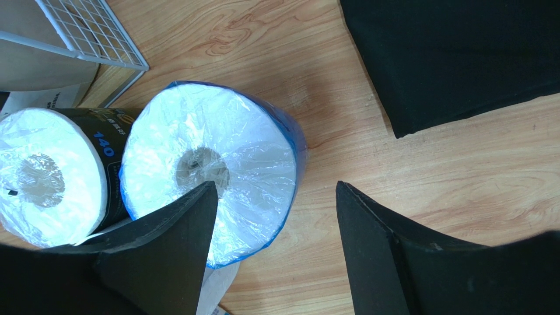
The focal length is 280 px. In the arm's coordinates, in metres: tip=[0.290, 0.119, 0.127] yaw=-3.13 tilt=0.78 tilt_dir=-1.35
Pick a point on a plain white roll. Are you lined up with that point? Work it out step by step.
Plain white roll: pixel (53, 194)
Where the gripper would land if lowered straight down: (275, 188)
Gap right in the image ≈ -0.159 m
Gap up in the image ≈ -0.012 m
Image right, in the arm's axes = (cos(yaw), sin(yaw)) = (cos(-3.13), sin(-3.13)) = (-1.000, -0.012)
Image up, in the arm's axes = (-sin(yaw), cos(yaw)) = (0.012, -1.000)
Move = gap right × image right + gap up × image up = -0.159 × (-1.000, -0.012) + (-0.012) × (0.012, -1.000) = (0.159, 0.014) m
New position = tip + move = (0.290, 0.119) + (0.159, 0.014) = (0.449, 0.133) m
Distance to move = √(0.159² + 0.014²) = 0.160 m
Lined up (within 0.02 m)? 0.160 ≥ 0.02, so no
